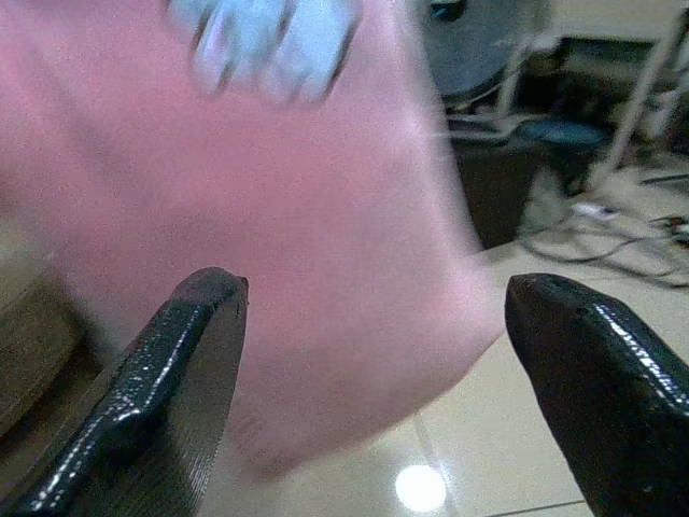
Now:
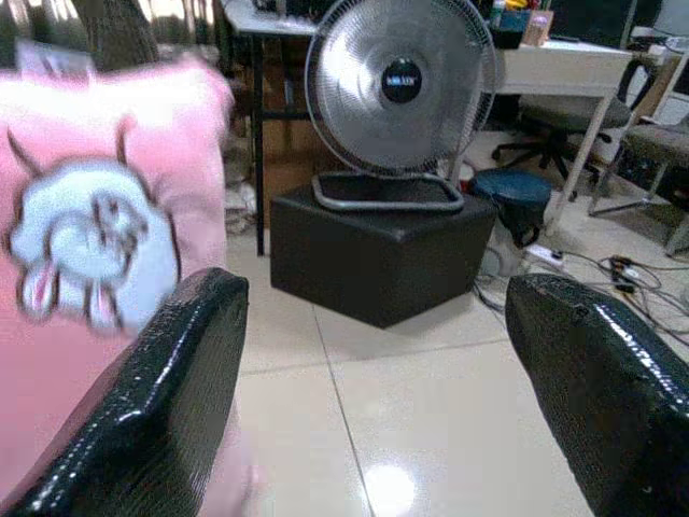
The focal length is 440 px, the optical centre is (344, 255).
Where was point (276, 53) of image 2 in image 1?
out of view
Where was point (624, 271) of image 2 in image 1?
[681, 228]
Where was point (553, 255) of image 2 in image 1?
[604, 210]
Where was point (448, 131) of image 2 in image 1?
[493, 56]
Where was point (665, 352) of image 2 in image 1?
on the gripper
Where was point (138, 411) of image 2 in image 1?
on the gripper
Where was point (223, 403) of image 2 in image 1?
on the gripper
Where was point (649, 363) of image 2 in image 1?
on the gripper
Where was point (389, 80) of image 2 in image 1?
out of view
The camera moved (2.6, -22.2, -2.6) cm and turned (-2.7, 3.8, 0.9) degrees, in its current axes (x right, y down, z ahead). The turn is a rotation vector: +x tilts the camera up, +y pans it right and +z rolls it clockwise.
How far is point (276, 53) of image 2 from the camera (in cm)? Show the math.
In image 1: out of view, so can't triangulate
Depth by eye ~ 116.9 cm
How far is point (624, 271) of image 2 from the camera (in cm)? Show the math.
In image 1: (681, 228)
Lens distortion: small
Without the rotation = (681, 228) rotated by (2.7, -3.8, -0.9) degrees = (638, 204)
Parallax in y = 204 - 271 = -67 px
Pixels from centre = 204 - 255 = -51 px
Depth = (focal length * move down - pixels from centre * move ahead) / parallax = (440 * (-22.2) - (-51) * (-2.6)) / (-67) = (-9768 - 132.6) / (-67) = -9900.6 / (-67) = 147.8 cm
